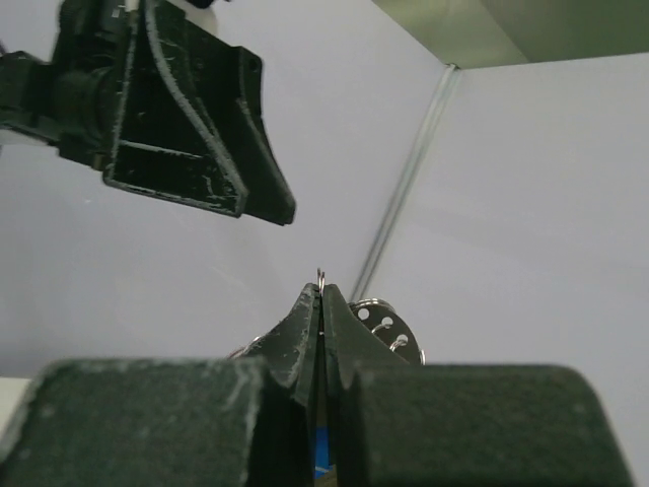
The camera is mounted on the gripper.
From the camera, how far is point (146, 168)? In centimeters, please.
20.7
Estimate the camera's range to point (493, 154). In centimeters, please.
87.7
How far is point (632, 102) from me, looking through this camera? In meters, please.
0.693
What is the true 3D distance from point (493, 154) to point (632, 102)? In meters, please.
0.255
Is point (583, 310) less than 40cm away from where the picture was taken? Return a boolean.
False
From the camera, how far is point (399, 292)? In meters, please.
0.964
